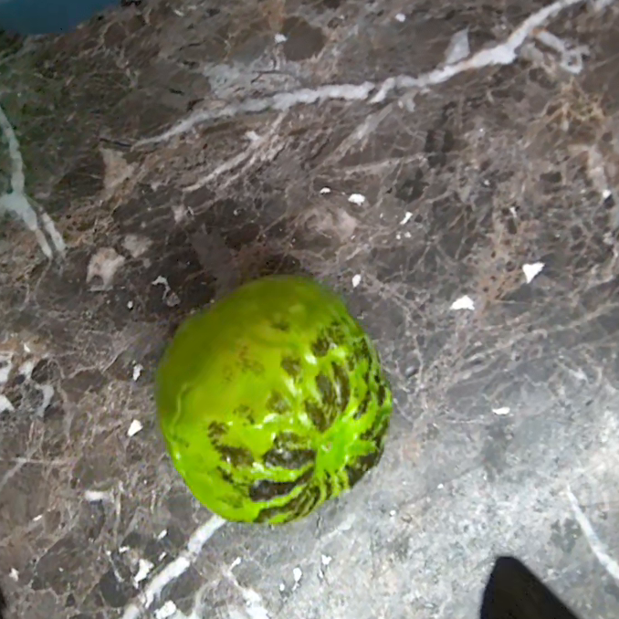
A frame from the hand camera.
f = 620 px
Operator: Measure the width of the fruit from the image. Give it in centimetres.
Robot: 6.5 centimetres
